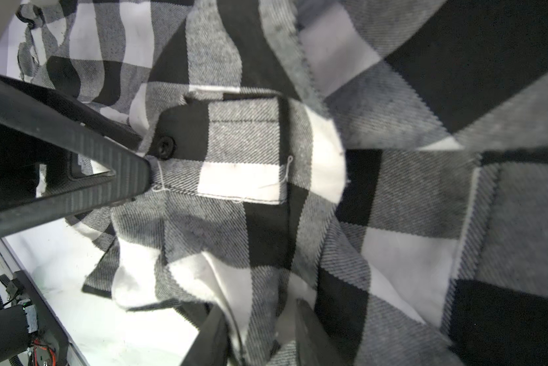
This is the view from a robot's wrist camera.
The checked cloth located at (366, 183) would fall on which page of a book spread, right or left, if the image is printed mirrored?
Left

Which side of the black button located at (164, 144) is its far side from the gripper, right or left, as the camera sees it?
Left

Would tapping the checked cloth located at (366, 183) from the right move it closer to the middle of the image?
Yes

